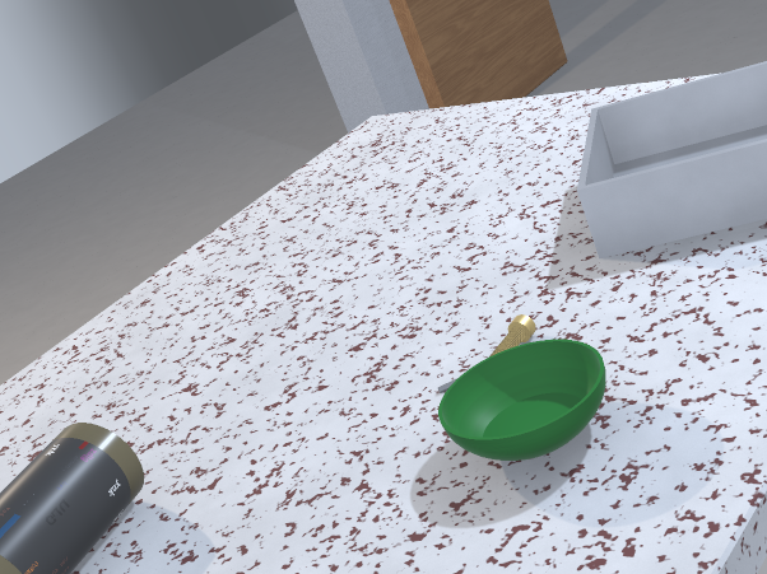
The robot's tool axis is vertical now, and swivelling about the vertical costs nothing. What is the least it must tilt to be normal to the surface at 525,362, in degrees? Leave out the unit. 69
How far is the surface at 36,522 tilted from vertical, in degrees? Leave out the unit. 37
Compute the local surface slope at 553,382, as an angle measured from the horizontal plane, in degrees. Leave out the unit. 43
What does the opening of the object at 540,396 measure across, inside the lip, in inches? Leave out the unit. 3.5
